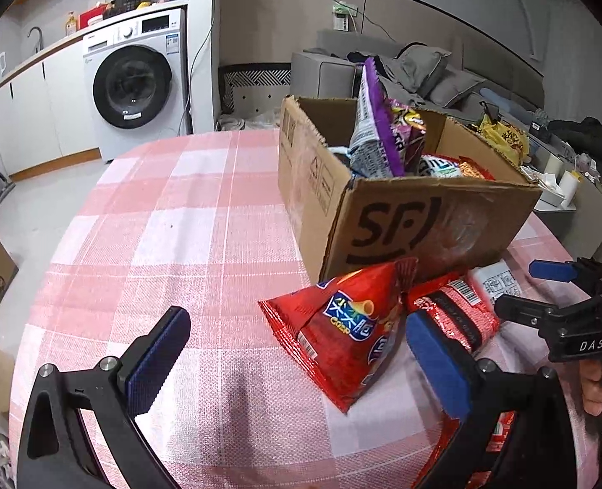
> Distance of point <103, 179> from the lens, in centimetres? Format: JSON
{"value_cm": 35.6}
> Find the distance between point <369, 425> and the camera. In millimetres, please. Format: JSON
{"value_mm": 154}
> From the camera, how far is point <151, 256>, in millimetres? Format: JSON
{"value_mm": 251}
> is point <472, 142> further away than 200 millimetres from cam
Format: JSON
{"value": true}
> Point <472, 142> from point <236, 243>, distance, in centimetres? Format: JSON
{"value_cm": 33.3}
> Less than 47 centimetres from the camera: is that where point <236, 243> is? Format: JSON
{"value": true}
